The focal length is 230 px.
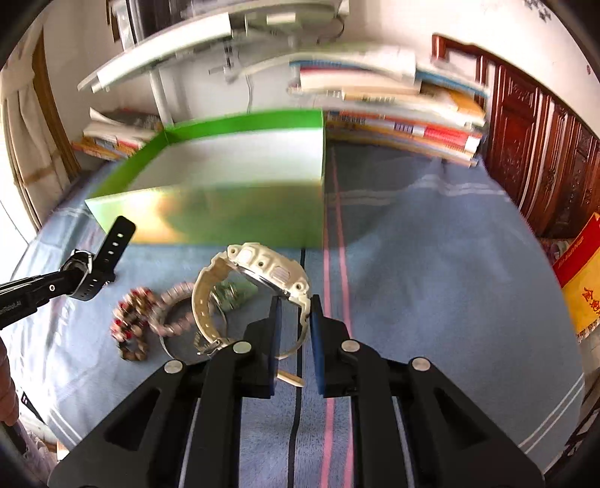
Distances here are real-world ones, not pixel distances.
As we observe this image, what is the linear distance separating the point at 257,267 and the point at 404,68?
255mm

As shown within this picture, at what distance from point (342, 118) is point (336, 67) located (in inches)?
3.63

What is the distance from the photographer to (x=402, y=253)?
0.192 metres

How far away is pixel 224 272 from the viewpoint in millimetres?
122

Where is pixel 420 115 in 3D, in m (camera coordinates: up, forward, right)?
(0.184, 0.259, 0.178)

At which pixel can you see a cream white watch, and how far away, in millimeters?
[263,270], 106 millimeters

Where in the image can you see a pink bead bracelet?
(173, 315)

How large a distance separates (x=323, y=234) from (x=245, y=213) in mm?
66

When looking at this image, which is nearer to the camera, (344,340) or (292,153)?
(344,340)

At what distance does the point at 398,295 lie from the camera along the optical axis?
16.9 cm

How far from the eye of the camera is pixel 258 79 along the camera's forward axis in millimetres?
450

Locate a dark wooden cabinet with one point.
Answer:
[544, 149]

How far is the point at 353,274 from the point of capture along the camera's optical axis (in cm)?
18.3

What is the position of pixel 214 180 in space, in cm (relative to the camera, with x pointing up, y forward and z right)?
(8.8, 29.9, -11.4)

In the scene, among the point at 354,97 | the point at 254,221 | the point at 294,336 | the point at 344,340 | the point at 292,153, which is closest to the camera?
the point at 344,340

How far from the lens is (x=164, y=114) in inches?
17.57

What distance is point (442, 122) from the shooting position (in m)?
0.253

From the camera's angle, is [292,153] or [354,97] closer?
[354,97]

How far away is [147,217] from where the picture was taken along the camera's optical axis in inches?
7.64

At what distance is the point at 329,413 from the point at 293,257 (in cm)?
13.3
